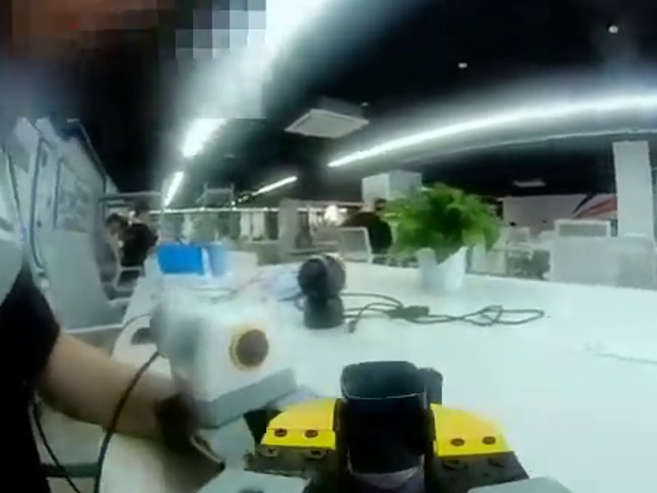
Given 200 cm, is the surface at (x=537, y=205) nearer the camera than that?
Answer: no
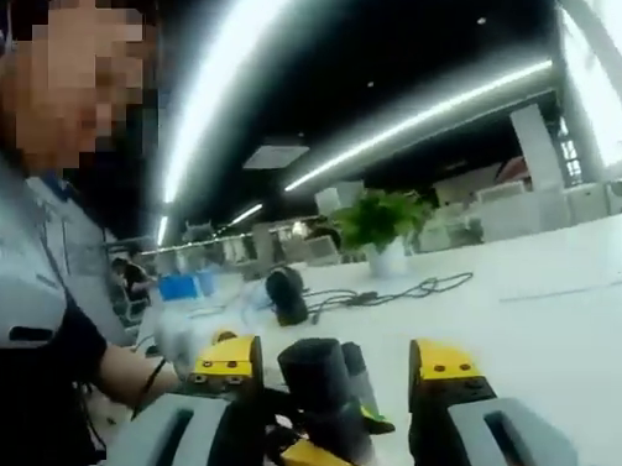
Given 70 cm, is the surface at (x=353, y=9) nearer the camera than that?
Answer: no
